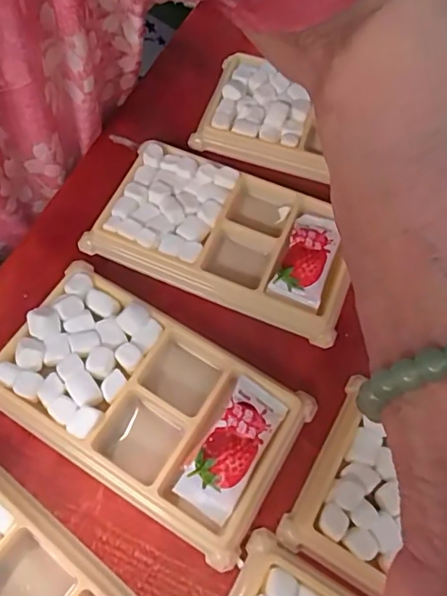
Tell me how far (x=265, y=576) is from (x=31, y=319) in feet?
0.47

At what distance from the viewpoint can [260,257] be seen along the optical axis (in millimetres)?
276

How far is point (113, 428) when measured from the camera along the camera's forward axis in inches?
9.28

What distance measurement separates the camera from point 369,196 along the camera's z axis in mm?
196

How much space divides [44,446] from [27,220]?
0.14 meters

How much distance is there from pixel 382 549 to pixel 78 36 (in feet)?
0.84

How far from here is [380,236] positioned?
191 mm

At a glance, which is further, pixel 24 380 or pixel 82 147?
pixel 82 147

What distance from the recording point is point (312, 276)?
0.871 feet

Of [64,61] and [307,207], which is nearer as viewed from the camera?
[64,61]

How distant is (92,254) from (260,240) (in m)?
0.09

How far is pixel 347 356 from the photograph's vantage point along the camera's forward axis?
259 mm

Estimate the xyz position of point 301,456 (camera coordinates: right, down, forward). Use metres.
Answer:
(0.034, 0.069, 0.238)

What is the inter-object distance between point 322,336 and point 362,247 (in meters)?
0.07

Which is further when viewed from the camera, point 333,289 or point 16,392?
point 333,289

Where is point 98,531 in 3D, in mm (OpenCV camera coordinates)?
(-51, 96, 220)

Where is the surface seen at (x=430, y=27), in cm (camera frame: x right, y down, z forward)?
(7.9, -10.4, 20.1)

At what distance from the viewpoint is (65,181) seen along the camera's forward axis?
0.30 m

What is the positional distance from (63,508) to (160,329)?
0.281 feet

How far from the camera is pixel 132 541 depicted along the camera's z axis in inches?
8.64

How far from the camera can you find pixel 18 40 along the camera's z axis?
0.730 feet

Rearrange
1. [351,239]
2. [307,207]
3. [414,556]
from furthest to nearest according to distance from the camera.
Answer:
[307,207]
[351,239]
[414,556]

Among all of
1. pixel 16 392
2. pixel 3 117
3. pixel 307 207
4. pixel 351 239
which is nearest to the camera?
pixel 351 239
